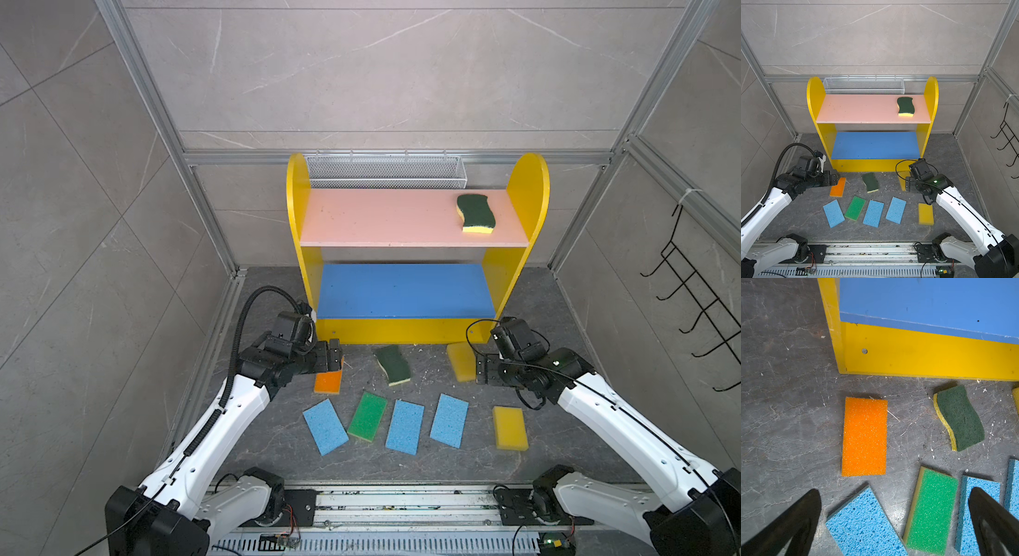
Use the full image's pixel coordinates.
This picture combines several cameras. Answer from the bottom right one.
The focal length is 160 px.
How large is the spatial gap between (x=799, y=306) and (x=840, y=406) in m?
0.178

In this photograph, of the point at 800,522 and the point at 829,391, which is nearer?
the point at 800,522

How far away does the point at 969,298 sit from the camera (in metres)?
0.164

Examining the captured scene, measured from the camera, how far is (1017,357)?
33.3cm

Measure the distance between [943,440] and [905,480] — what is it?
10.0cm

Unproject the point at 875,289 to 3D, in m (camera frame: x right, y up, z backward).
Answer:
(-0.004, 0.115, -0.146)

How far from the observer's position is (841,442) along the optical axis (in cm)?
26.6

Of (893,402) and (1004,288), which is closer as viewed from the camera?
(1004,288)

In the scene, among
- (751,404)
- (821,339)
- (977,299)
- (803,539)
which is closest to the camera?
(803,539)

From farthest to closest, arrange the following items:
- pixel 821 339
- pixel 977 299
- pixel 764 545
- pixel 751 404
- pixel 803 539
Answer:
pixel 821 339, pixel 751 404, pixel 977 299, pixel 803 539, pixel 764 545

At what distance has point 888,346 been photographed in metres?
0.284

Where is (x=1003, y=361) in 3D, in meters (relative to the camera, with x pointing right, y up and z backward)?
(0.282, 0.119, -0.325)

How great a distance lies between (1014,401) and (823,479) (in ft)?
1.397

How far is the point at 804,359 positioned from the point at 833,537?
0.260 metres

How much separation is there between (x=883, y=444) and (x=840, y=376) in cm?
13.2

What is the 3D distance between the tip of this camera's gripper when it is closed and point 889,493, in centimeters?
18.8

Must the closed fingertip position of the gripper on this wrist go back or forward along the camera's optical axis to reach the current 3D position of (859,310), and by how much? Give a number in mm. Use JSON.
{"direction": "forward", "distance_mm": 45}

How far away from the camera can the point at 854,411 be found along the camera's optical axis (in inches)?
10.00

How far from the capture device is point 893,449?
0.277m

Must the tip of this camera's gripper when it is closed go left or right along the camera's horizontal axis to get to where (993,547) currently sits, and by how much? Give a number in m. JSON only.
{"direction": "right", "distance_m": 0.047}

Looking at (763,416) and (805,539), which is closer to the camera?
(805,539)

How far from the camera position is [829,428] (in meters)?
0.266

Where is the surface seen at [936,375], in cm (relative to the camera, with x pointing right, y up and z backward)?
(11.2, 7.7, -29.5)

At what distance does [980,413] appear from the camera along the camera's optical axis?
314 millimetres

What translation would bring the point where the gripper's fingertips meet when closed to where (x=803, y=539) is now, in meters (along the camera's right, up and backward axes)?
(-0.049, -0.013, 0.009)

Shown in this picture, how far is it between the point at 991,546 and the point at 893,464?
0.203 metres

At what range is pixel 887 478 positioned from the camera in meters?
0.271
